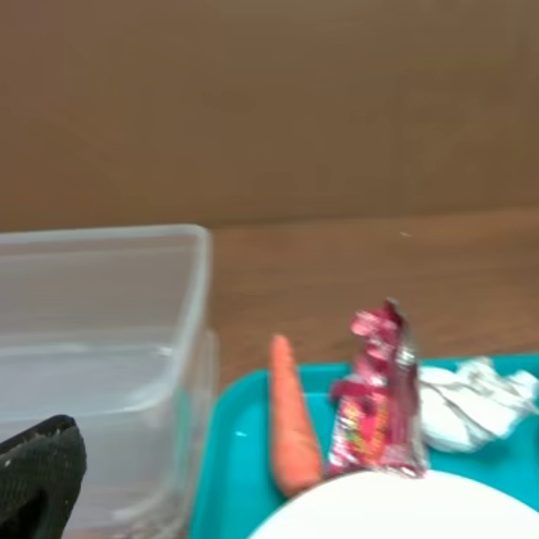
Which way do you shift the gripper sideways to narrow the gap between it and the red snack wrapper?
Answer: Right.
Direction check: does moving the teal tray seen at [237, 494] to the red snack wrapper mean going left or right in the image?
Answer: Right.
